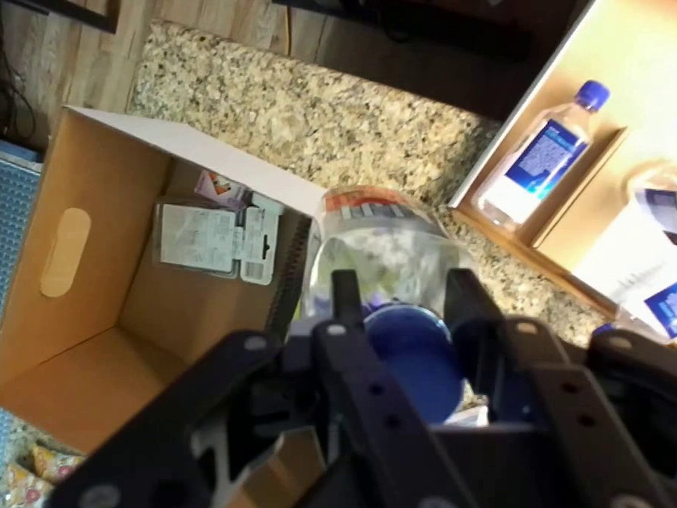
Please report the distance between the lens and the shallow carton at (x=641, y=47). Somewhere near 24.7 in.
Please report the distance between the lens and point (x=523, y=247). Somewhere near 26.7 in.
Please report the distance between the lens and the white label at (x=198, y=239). Somewhere near 28.6 in.
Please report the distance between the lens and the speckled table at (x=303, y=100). Somewhere near 27.6 in.
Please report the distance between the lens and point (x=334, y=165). Somewhere near 27.9 in.
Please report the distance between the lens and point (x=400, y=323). Somewhere near 6.1 in.
